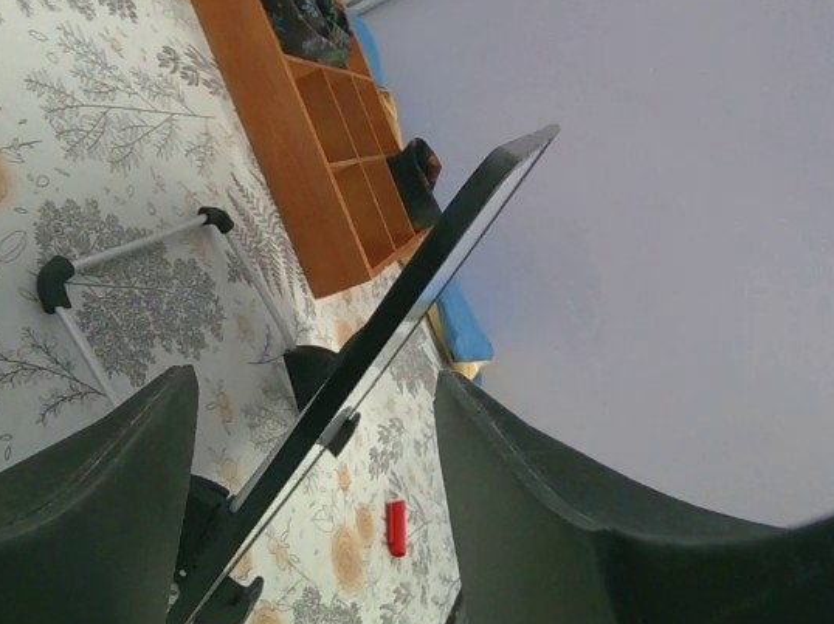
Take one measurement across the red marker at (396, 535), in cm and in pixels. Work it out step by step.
Physical size ≈ 3.9 cm
Opposite edges: (396, 500), (396, 556)
Size in the image = 556 - 500 = 56 px
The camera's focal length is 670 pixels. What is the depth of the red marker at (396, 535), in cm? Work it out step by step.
Depth = focal length · physical size / size in the image = 670 · 3.9 / 56 = 46.7 cm
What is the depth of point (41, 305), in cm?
26.3
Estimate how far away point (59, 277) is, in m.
0.266
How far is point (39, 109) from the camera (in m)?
0.300
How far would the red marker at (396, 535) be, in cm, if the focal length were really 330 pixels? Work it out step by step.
Depth = focal length · physical size / size in the image = 330 · 3.9 / 56 = 23.0 cm
